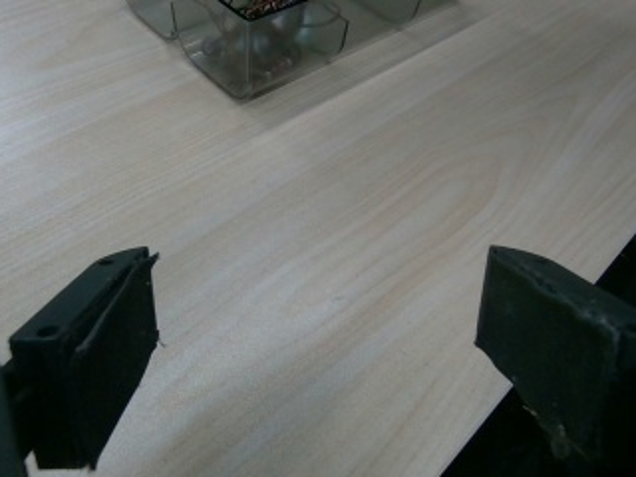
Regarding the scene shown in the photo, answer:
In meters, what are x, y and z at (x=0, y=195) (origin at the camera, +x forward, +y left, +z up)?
(0.157, 0.123, 0.017)

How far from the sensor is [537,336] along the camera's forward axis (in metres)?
0.08

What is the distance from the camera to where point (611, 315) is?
0.228 ft

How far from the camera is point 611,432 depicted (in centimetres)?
6.8

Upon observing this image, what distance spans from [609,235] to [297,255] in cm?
13.2

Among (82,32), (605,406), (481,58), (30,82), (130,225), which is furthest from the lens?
(481,58)

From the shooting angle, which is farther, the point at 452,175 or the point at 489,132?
the point at 489,132

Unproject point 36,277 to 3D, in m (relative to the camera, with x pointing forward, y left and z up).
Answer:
(0.141, 0.097, -0.013)

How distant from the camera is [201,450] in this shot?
12.0cm

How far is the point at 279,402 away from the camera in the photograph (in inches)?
5.14

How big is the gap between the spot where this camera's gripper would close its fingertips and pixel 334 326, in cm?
4.1

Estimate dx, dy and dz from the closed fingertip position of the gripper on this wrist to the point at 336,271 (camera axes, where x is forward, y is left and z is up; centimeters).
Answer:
(4.6, -0.6, -0.5)

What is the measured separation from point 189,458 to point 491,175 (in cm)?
16.6

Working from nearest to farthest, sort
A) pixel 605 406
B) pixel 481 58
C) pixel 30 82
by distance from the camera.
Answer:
pixel 605 406 < pixel 30 82 < pixel 481 58

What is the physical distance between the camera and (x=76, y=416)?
59mm

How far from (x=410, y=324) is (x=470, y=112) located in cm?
12.8

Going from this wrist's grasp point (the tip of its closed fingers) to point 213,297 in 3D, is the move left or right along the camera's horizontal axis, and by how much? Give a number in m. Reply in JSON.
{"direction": "left", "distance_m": 0.037}

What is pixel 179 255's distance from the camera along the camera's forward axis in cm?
15.5

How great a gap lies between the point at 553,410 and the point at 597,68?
259mm

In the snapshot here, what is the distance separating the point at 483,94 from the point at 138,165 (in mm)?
180

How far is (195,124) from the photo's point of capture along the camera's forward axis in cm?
19.4

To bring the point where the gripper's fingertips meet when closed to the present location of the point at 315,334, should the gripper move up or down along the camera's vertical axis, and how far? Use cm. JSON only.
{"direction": "down", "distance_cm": 2.5}

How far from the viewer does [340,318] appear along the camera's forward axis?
15.0 cm

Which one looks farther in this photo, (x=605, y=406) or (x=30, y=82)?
(x=30, y=82)

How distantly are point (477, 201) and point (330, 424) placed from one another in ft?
0.37

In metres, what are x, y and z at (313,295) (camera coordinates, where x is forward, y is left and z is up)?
(0.153, 0.002, -0.020)
